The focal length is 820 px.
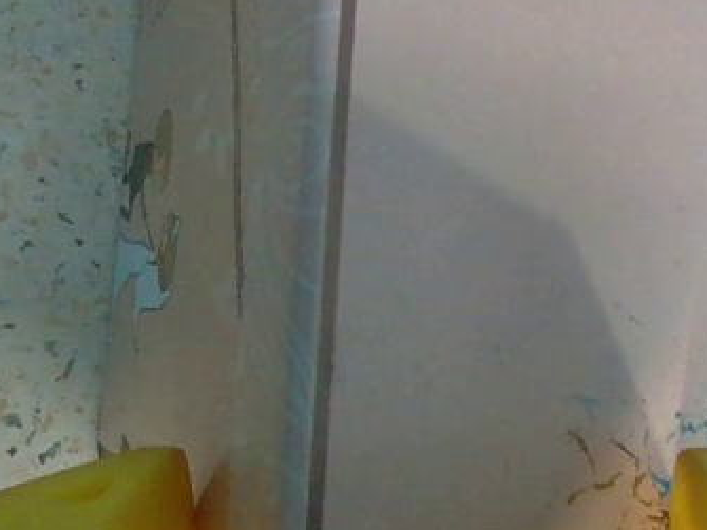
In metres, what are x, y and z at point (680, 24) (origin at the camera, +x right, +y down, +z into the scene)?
(0.042, -0.031, 0.101)

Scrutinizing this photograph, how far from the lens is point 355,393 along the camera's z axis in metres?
0.08

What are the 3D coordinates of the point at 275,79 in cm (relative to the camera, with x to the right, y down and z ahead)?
(-0.8, -1.9, 8.5)

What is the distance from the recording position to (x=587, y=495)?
9.2 centimetres

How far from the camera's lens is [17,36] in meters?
0.14

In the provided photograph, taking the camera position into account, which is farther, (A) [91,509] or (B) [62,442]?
(B) [62,442]

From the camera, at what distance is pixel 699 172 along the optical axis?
10.2cm

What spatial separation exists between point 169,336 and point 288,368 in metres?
0.04

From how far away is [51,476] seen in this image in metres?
0.09

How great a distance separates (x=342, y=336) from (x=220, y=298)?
0.071ft

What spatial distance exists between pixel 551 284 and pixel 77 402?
0.301 feet

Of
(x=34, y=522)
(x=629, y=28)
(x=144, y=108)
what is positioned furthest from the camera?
(x=144, y=108)

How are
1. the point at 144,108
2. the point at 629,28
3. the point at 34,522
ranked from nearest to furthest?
the point at 34,522
the point at 629,28
the point at 144,108

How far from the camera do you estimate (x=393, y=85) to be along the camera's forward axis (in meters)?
0.08

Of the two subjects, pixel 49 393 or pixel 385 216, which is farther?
pixel 49 393

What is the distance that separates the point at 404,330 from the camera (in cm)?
8.1

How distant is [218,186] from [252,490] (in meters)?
0.04

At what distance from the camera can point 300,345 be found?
0.08m

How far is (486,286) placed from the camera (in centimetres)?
8.6

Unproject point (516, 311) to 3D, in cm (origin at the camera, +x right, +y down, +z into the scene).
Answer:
(1.7, 0.5, 8.8)

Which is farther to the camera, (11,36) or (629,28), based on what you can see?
(11,36)

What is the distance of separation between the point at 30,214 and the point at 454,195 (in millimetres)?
88
